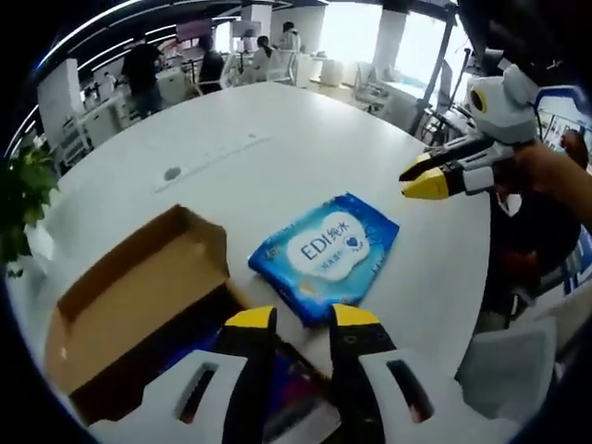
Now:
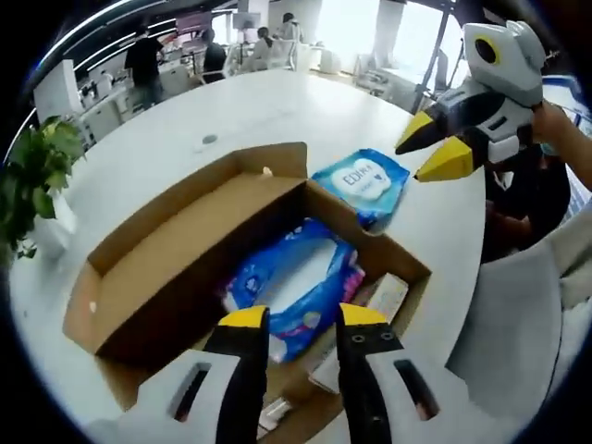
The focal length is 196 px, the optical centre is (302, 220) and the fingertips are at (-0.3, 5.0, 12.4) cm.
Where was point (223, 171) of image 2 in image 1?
[167, 229]
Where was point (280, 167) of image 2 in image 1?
[210, 249]
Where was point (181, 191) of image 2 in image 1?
[122, 254]
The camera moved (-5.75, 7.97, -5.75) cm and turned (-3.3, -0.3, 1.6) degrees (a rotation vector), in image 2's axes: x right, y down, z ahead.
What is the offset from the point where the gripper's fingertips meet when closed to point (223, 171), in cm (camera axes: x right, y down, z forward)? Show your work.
Match in image 1: (167, 229)
Lens distortion: too large to triangulate
Estimated depth ≈ 27.7 cm
Right of the camera ≈ -12.2 cm
Down from the camera ≈ -7.5 cm
From the fingertips = (right, down, depth) - fingertips = (-12.2, -7.5, 27.7) - (-0.3, 5.0, 12.4) = (-11.9, -12.5, 15.3) cm
Would the fingertips close on that exact spot? no
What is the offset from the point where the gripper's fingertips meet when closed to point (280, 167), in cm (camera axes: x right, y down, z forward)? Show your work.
Match in image 1: (210, 249)
Lens distortion: small
With the camera's turn undone = (210, 249) rotated by (3.3, 0.3, -1.6) degrees = (213, 240)
Disparity in y = 240 - 167 = 73 px
Pixels from centre = 240 - 220 = 20 px
Depth = (focal length · move down - pixels from centre · move ahead) / disparity = (196 · 7.97 - 20 · (-5.75)) / 73 = (1562.12 - (-115)) / 73 = 1677.12 / 73 = 23.0 cm
Right of the camera = (x - centre x) · depth / focal length = (280 - 302) · 23.0 / 196 = -2.6 cm
Down from the camera = (y - centre y) · depth / focal length = (167 - 220) · 23.0 / 196 = -6.2 cm
From the fingertips = (right, down, depth) - fingertips = (-2.6, -6.2, 23.0) - (-0.3, 5.0, 12.4) = (-2.3, -11.2, 10.6) cm
Would the fingertips close on that exact spot? no
